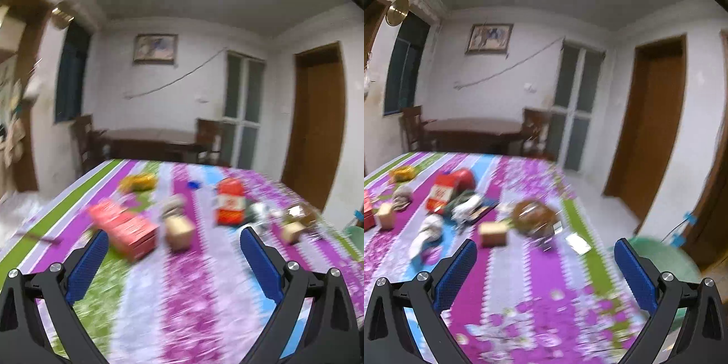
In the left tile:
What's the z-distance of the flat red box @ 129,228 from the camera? Approx. 24.4cm.
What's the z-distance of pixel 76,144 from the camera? Approx. 184.6cm.
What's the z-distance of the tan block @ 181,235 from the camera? Approx. 25.0cm.
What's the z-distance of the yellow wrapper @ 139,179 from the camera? Approx. 45.4cm.
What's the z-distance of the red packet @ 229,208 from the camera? Approx. 34.1cm.
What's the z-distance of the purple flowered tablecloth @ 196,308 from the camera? Approx. 16.4cm.
